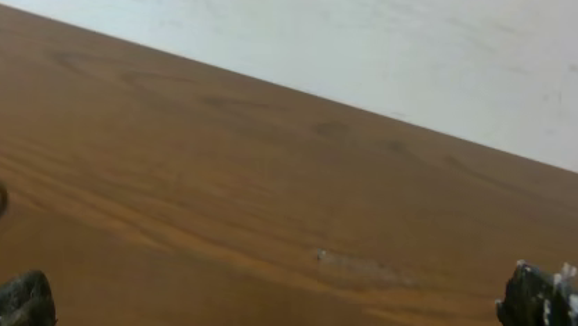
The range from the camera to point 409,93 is 59.1 cm.
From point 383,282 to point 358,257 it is 2.8 cm.
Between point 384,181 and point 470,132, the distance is 20.6 cm.
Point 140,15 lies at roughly 58.2 cm from the camera.
